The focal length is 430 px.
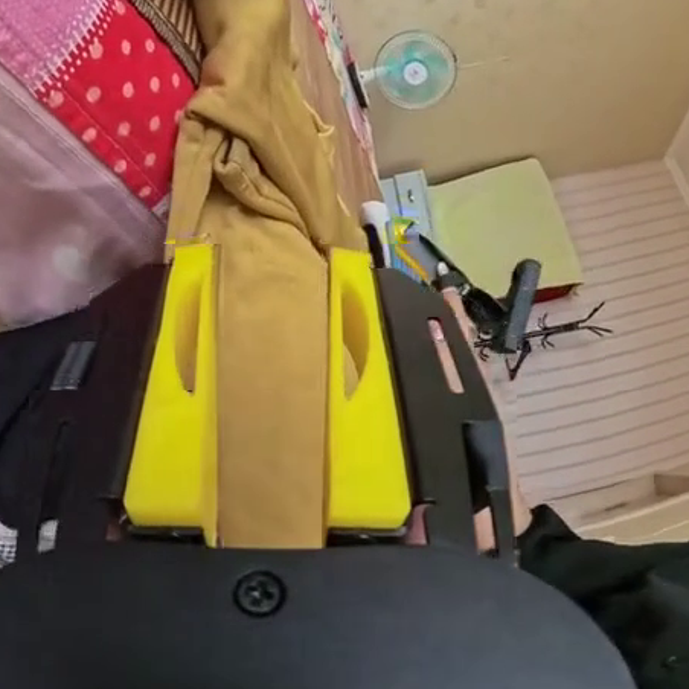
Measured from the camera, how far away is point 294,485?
264 millimetres

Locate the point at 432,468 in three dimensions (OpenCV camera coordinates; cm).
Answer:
(1.6, 2.2, 7.6)

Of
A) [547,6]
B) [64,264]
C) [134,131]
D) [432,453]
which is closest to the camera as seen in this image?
[432,453]

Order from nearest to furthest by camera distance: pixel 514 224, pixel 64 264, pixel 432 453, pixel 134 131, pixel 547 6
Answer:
pixel 432 453 < pixel 134 131 < pixel 64 264 < pixel 547 6 < pixel 514 224

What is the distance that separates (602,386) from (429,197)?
6.234 feet

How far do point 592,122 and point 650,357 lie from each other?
5.867ft

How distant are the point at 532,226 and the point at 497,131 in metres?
0.717

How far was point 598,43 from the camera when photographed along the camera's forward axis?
6.580 ft

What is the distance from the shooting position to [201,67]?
0.253 metres

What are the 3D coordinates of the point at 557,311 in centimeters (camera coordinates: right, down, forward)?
(160.8, -19.2, 309.0)

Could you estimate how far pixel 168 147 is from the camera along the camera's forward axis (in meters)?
0.260

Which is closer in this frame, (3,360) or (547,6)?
(3,360)

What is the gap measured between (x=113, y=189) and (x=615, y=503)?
10.929 feet

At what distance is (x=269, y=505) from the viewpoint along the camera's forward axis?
0.828ft

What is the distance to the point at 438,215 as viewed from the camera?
3067 millimetres

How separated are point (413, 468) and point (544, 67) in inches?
118.26

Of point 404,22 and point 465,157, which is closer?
point 404,22

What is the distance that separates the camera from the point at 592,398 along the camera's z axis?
9.616ft

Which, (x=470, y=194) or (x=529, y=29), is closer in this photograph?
(x=529, y=29)

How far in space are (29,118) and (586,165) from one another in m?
3.955

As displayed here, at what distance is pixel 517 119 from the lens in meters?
2.639

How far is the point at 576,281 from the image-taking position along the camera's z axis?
2.785 meters

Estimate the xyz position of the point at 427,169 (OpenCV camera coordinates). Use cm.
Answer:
(65.8, -128.9, 307.3)
